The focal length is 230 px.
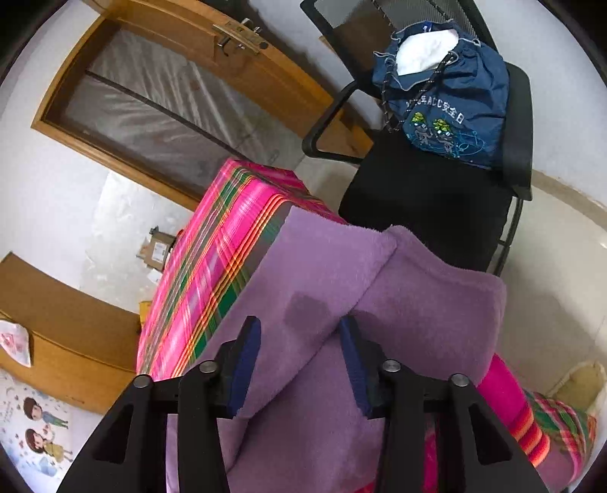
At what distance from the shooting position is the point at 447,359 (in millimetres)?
88

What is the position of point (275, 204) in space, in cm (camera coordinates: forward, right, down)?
(25.1, -2.9, -6.2)

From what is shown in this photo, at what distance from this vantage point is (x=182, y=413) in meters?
0.052

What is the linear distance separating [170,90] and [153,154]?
47.6cm

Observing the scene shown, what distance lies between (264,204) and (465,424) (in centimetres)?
26.8

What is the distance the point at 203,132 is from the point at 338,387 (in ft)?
5.634

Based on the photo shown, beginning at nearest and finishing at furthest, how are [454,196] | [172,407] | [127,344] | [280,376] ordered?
[172,407] < [280,376] < [454,196] < [127,344]

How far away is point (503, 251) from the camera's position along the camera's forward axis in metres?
0.555

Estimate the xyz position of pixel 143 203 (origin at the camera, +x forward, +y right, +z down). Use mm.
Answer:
(1169, -975, -350)

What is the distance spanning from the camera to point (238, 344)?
9.2 centimetres

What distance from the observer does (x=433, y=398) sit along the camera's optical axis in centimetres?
6.1

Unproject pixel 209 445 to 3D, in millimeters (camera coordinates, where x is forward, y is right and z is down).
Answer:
(43, -24, 48)

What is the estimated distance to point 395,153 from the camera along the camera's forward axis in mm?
536

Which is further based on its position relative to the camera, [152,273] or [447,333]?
[152,273]

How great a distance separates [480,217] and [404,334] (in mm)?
385

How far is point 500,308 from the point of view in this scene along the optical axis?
3.25 inches

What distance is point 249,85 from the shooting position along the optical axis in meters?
0.955

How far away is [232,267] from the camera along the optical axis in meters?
0.271

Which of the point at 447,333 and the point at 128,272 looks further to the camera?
the point at 128,272

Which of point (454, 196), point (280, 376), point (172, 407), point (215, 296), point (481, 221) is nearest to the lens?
point (172, 407)

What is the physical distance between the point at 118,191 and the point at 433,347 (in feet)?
5.201

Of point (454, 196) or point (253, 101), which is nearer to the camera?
point (454, 196)

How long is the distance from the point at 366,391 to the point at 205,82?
1803 millimetres
